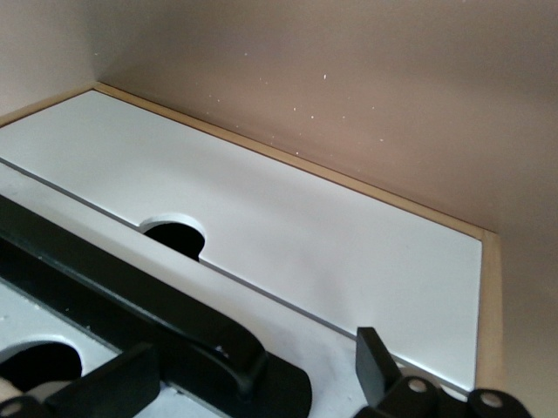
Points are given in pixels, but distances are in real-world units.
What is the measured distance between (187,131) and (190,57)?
51 mm

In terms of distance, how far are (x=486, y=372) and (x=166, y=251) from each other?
155mm

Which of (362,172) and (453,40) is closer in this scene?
(453,40)

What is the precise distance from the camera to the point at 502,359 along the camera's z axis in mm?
150

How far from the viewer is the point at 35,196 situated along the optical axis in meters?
0.182

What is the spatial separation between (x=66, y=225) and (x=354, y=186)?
168mm

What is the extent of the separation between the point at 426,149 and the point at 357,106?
4.8cm

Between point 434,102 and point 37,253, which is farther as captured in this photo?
point 434,102

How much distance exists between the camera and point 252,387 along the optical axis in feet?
0.380

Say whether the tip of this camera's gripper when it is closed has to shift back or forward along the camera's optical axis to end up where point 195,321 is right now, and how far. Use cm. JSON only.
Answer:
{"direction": "back", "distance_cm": 4.0}

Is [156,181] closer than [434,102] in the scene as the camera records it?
No

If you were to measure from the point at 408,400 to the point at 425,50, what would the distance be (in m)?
0.160

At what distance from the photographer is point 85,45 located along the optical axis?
0.270 metres

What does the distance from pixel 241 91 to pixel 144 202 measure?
101 millimetres

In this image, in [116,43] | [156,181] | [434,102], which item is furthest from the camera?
[116,43]

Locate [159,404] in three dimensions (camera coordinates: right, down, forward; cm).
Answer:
(-4.5, 7.2, 12.3)

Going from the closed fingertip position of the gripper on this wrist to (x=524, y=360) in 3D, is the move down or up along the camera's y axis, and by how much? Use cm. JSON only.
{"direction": "down", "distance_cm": 6.0}

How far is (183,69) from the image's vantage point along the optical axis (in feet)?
0.794

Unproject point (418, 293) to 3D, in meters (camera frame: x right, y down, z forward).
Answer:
(0.069, 0.042, 0.168)

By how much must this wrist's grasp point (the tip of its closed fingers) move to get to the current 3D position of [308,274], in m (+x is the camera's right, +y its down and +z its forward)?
(0.024, -0.028, 0.005)

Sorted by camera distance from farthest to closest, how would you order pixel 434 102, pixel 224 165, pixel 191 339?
pixel 224 165, pixel 434 102, pixel 191 339

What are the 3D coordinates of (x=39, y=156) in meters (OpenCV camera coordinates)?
(-0.149, -0.033, 0.207)

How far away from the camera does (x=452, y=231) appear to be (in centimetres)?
20.3

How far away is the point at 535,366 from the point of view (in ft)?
0.862

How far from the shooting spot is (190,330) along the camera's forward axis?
0.394 ft

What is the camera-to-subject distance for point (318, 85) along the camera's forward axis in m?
0.206

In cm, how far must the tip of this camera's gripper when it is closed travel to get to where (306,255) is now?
4.5
